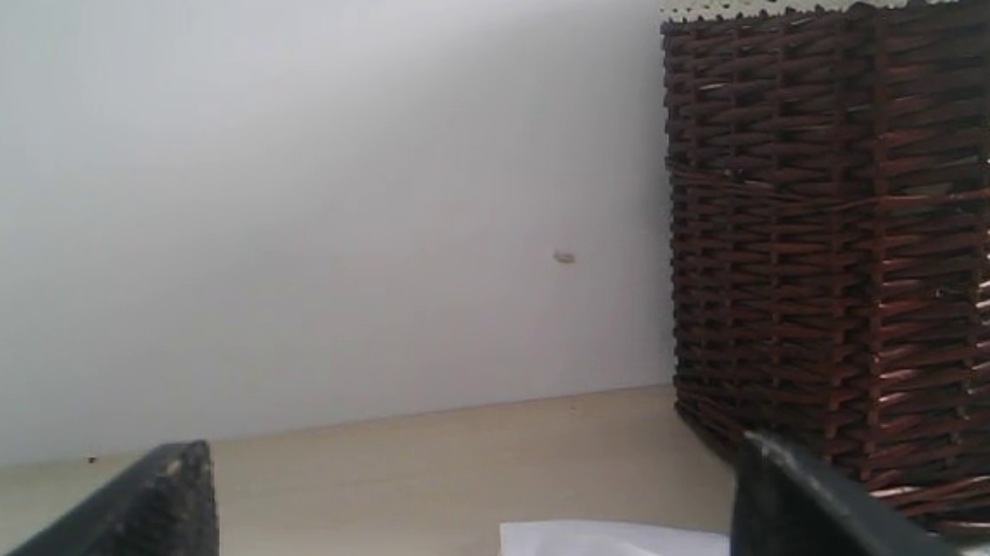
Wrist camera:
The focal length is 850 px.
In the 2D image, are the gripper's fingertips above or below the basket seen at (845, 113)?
below

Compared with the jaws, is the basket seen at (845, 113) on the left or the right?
right

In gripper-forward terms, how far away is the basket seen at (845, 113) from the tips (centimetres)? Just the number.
32.9

